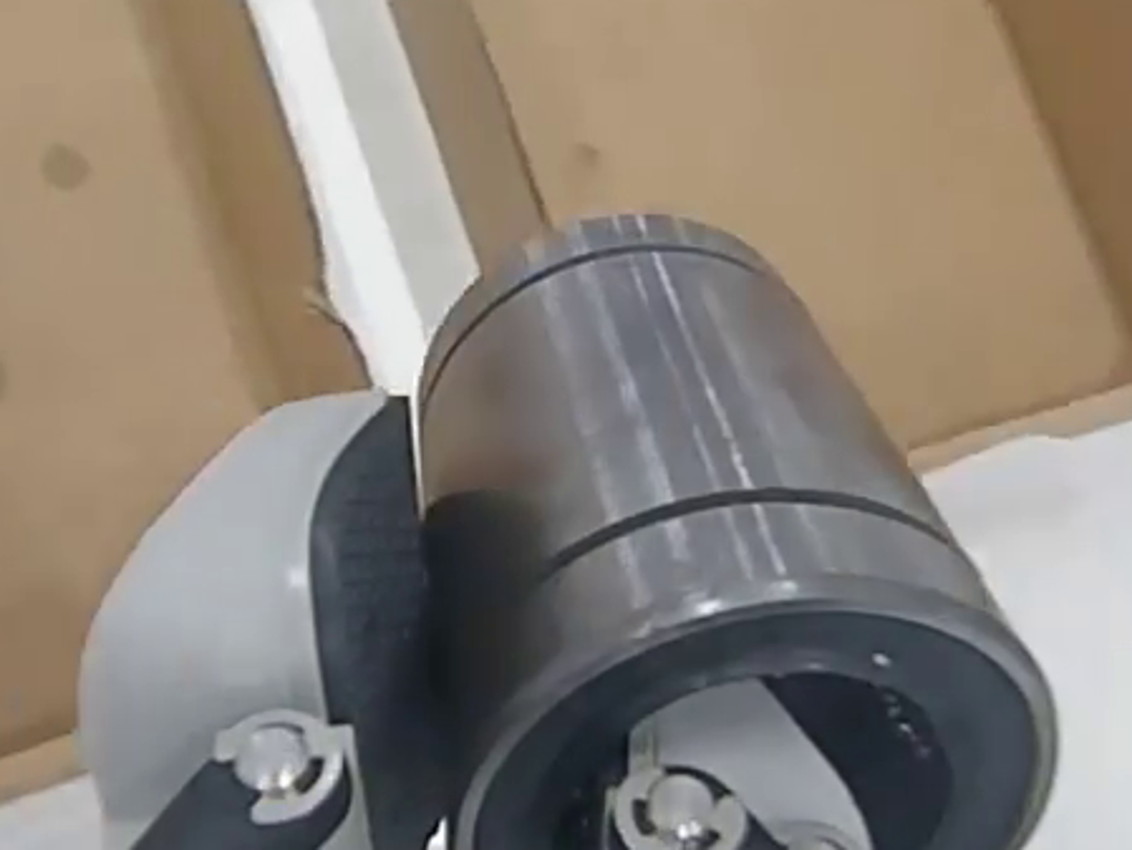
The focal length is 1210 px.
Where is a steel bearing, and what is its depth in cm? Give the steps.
Position in the image: (697, 452)
Edges: (427, 624), (956, 543)
Size in pixels = √((956 − 427)² + (624 − 543)²) = 535 px
Real size ≈ 5.0 cm
Depth = focal length × real size ÷ size in pixels = 1210 × 5.0 ÷ 535 = 11.3 cm
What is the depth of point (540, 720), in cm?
10.2
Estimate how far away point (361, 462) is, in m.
0.122
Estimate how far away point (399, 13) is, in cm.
32.1
